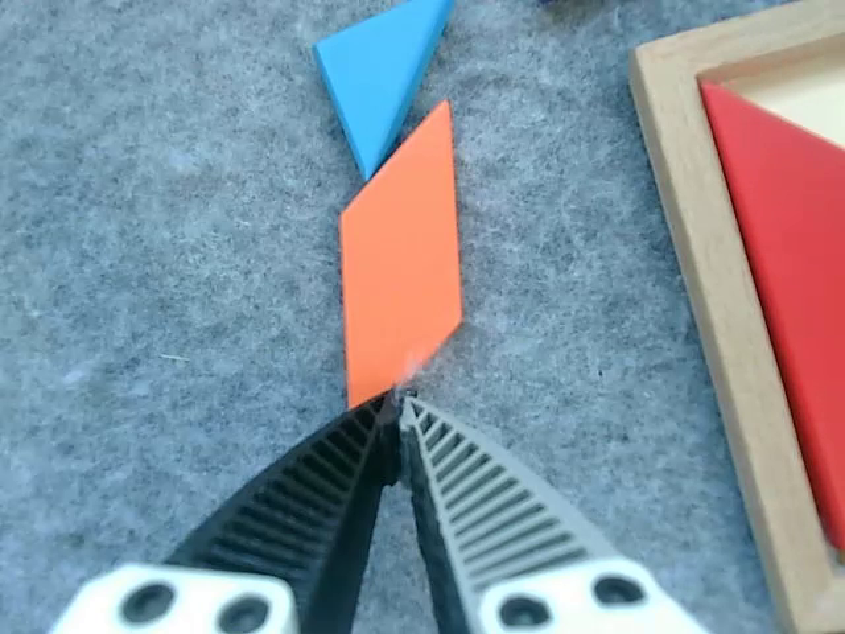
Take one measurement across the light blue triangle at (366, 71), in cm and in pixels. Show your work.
Real span ≈ 2.5 cm
Edge pixels: (311, 48), (416, 93)
Span in the image = √((416 - 311)² + (93 - 48)²) = 114 px
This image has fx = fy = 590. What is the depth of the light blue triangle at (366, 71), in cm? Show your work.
Distance from the camera = focal length × real span / span in the image = 590 × 2.5 / 114 = 12.9 cm
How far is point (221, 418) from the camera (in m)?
0.14
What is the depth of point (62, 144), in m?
0.14
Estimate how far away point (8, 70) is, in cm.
14.7
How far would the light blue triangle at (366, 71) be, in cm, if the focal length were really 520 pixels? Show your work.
Distance from the camera = focal length × real span / span in the image = 520 × 2.5 / 114 = 11.4 cm
